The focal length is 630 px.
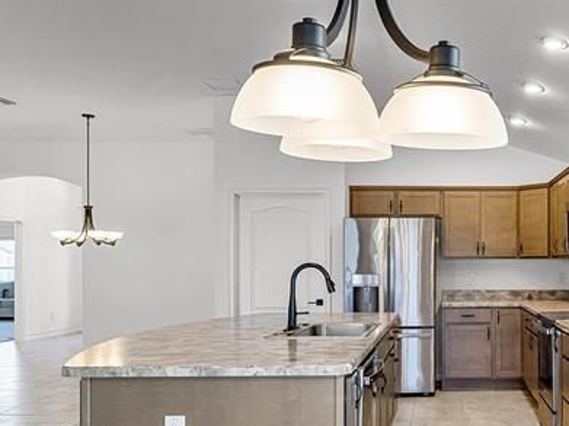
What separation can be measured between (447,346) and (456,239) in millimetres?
1163

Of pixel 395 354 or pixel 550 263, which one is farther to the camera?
pixel 550 263

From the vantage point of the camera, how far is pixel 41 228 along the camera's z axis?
11.7 metres

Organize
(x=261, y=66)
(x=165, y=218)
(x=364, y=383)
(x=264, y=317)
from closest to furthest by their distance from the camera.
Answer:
1. (x=261, y=66)
2. (x=364, y=383)
3. (x=264, y=317)
4. (x=165, y=218)

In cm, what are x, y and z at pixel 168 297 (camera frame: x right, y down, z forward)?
(-135, 111, 867)

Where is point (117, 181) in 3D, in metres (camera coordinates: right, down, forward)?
(-1.95, -0.36, 8.92)

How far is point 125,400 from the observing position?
2632 mm

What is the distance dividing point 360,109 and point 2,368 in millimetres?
7987

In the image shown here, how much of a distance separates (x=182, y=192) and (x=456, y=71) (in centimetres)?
730

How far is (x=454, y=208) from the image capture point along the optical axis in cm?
659

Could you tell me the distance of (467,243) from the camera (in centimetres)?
652

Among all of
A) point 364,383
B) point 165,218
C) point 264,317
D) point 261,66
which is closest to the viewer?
point 261,66

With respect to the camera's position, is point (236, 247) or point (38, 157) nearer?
point (236, 247)

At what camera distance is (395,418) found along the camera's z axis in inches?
196

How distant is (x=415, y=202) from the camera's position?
6681 mm

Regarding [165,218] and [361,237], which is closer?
[361,237]

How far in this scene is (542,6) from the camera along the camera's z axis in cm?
320

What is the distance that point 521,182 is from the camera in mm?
6630

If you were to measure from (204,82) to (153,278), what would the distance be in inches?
144

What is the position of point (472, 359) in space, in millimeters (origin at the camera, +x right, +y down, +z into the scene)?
(1909, 1501, 6117)

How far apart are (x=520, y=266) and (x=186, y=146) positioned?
4.52 metres

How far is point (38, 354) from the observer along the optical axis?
982 cm

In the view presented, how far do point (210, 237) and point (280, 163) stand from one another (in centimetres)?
253
